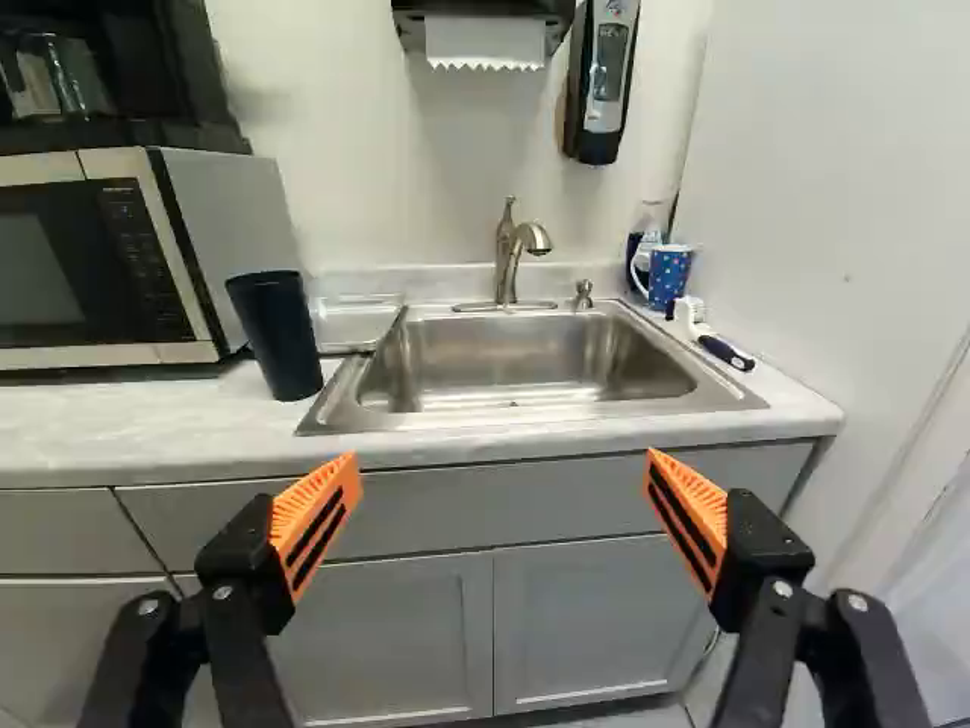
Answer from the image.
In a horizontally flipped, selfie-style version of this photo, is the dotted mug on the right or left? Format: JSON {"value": "left"}
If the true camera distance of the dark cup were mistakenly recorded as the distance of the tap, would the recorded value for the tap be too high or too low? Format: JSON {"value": "too low"}
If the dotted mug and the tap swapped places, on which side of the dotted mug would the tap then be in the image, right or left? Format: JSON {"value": "right"}
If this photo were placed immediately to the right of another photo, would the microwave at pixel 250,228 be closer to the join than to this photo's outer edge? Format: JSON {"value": "yes"}
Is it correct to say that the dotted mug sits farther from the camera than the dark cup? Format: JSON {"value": "yes"}
